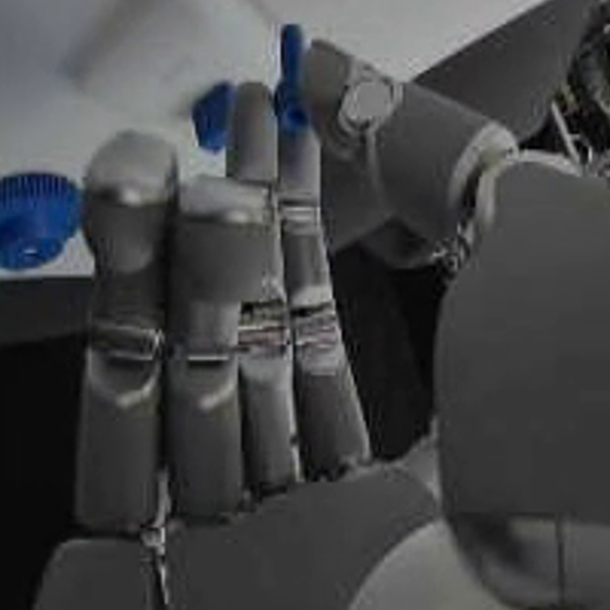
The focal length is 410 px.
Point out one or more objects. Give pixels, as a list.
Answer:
- small blue peg (291,71)

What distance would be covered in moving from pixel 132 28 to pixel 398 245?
1.279 m

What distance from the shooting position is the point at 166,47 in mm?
137

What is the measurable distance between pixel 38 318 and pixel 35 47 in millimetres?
314

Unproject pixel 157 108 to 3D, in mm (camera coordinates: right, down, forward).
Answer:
(-67, -67, 167)

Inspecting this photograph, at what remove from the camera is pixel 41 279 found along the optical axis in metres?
0.287

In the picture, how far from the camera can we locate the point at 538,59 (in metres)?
0.288

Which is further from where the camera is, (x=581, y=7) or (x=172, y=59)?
(x=581, y=7)

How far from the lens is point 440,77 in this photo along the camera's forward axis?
0.845 feet

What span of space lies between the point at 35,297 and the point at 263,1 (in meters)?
0.292

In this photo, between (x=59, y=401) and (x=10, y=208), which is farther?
(x=59, y=401)

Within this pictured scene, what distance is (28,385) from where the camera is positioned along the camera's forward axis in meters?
0.420

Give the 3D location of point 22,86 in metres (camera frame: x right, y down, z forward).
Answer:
(-0.105, -0.058, 0.122)

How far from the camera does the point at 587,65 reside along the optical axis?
3.009ft

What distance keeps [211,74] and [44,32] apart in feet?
0.238

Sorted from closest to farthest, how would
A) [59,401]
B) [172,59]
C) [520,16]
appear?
1. [172,59]
2. [520,16]
3. [59,401]

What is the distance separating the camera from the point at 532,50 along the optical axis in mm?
266

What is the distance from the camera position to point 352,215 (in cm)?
52.5
